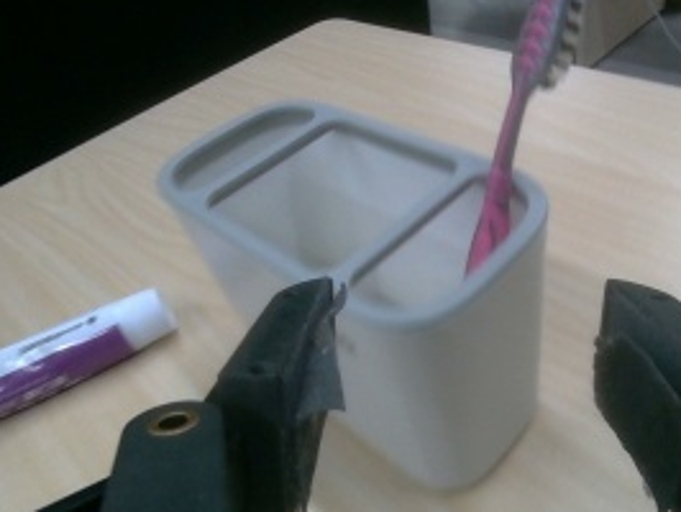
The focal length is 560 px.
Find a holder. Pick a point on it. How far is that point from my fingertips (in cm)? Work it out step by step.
Where the fingertips would meet: pixel (460, 313), depth ≈ 11.2 cm
Holder: pixel (387, 321), depth ≈ 15.0 cm
Ahead = object depth - fingertip depth = 15.0 - 11.2 = 3.8 cm
Right of the fingertips ≈ -1.6 cm
Down from the fingertips ≈ 0.4 cm
Straight-line distance = sqrt(ahead^2 + right^2 + down^2) = sqrt(3.8^2 + (-1.6)^2 + 0.4^2) = 4.1 cm
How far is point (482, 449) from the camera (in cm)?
21.4
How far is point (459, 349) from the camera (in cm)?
16.2
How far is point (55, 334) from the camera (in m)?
0.288
